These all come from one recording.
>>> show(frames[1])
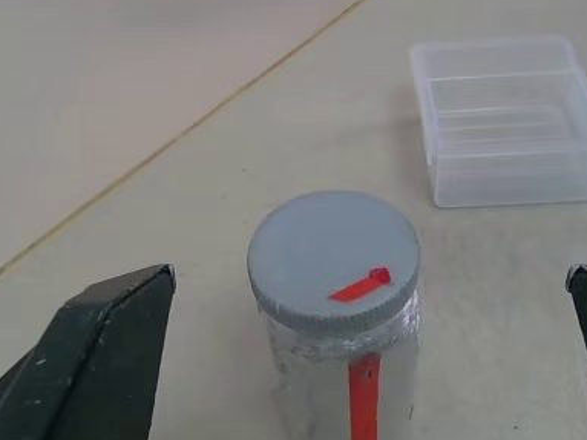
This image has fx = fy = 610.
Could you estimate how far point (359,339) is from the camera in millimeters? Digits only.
163
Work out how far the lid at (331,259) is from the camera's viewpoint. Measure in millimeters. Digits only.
162
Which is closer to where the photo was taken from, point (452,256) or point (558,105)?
point (452,256)
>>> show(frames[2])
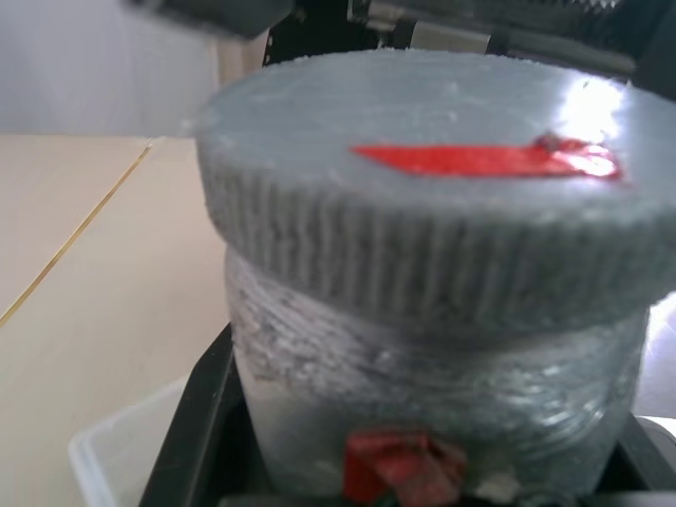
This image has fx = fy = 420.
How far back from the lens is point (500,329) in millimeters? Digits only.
49
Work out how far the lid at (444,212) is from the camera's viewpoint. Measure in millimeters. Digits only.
42
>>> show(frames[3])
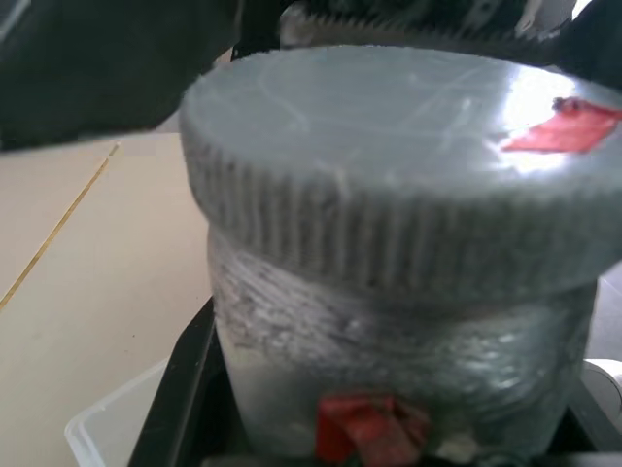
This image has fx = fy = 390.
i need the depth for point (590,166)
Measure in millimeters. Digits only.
48
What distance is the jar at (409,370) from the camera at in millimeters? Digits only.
55
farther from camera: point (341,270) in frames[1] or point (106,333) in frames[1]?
point (341,270) in frames[1]
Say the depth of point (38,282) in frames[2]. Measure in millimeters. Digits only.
326
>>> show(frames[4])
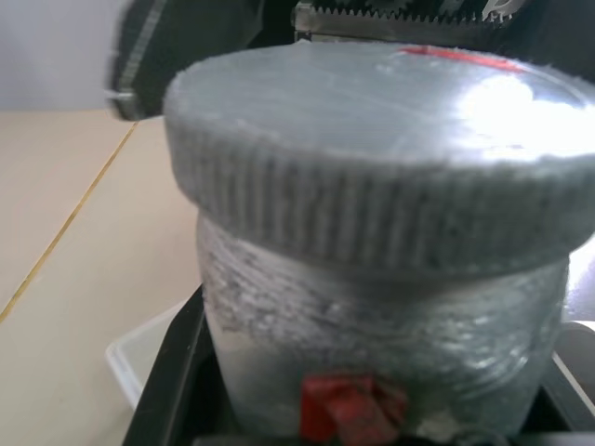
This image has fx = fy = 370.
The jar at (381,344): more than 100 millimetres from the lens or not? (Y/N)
N
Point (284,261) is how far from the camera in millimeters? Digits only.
54
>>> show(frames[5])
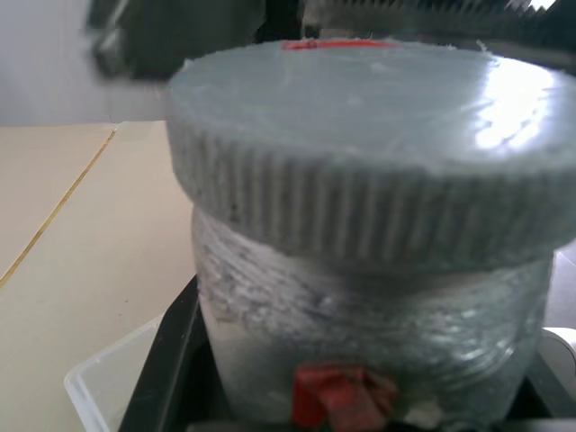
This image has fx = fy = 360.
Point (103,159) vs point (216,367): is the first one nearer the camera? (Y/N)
N
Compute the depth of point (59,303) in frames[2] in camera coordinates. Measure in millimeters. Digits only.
308
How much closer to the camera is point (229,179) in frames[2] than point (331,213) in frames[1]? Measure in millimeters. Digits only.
123
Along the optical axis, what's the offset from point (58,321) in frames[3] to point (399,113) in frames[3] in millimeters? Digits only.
-223
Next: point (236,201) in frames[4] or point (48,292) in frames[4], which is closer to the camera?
point (236,201) in frames[4]
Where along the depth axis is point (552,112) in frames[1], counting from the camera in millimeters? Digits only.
348
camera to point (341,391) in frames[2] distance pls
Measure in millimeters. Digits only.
57
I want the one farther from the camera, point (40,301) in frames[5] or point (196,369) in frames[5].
point (40,301) in frames[5]
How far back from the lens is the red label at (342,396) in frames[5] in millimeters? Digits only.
55
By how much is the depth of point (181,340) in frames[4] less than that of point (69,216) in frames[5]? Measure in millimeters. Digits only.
302
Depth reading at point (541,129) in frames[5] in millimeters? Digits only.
49
